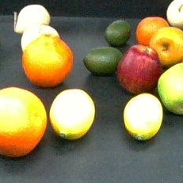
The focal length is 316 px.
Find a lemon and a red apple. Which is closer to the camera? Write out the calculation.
Lemon: pixel (72, 113), depth ≈ 47.1 cm
Red apple: pixel (138, 68), depth ≈ 57.5 cm
Depths: 47.1 < 57.5
Closer: lemon
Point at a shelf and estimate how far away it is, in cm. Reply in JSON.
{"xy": [97, 177], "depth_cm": 42.5}
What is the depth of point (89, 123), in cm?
48.6
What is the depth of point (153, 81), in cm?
58.4
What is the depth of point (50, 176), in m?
0.425
